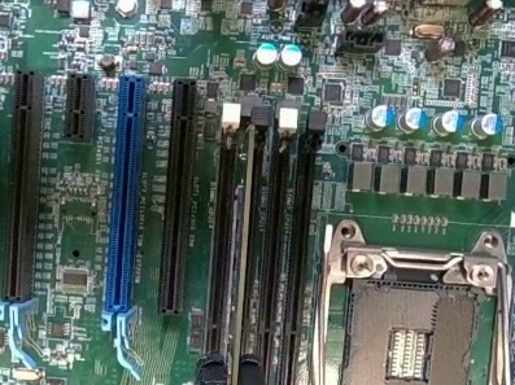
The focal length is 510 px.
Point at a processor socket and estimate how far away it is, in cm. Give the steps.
Location: (410, 335)
Edge pixels: (314, 331), (509, 344)
Size in pixels = sqrt((509 - 314)**2 + (344 - 331)**2) = 195 px
True size ~ 7.6 cm
Depth = focal length * true size / size in pixels = 510 * 7.6 / 195 = 19.9 cm
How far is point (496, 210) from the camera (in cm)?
20.0
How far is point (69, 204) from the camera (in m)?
0.206
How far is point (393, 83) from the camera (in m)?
0.200
